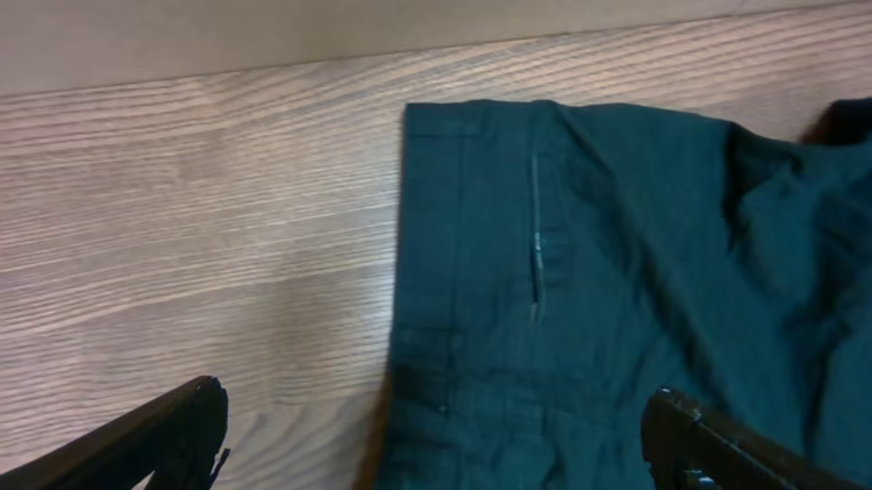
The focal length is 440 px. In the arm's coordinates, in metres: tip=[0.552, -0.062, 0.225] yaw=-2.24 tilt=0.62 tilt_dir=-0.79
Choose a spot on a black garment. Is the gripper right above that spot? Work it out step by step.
Black garment: pixel (636, 240)
Spot straight below the gripper: (409, 341)
Error right in the picture ≈ 0.173 m
Error up in the picture ≈ 0.077 m
Picture right, in the arm's axes = (cos(yaw), sin(yaw)) = (cos(-2.24), sin(-2.24)) = (-0.620, -0.784)
Picture up, in the arm's axes = (-sin(yaw), cos(yaw)) = (0.784, -0.620)
Move = error right × picture right + error up × picture up = 0.173 × (-0.620, -0.784) + 0.077 × (0.784, -0.620) = (-0.047, -0.183) m
Goal = tip + move = (0.552, -0.062) + (-0.047, -0.183) = (0.505, -0.245) m
Distance to move = √((-0.047)² + (-0.183)²) = 0.189 m
Lined up (within 0.02 m)? 0.189 ≥ 0.02, so no
